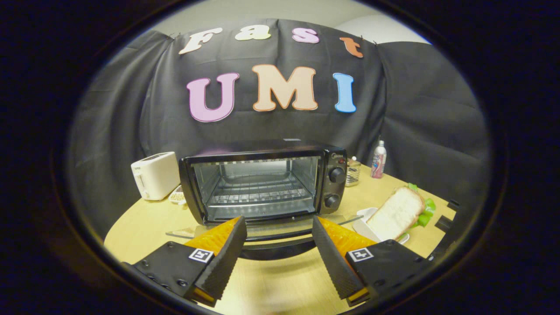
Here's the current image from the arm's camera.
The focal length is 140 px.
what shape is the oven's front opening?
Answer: it's roughly a rectangle.
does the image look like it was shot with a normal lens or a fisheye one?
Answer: it looks like a fisheye, with a curved view and dark edges all around.
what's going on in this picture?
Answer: a gripper with two orange and black fingers is facing a black toaster oven on a wooden table, with a white toaster, a bottle and a sandwich around it and colorful letters on a dark cloth behind.
Find the depth of point (187,167). (in centimetres)
Answer: 21.4 centimetres
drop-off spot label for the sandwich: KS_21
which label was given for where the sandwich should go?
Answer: the label for the sandwich is KS_21.
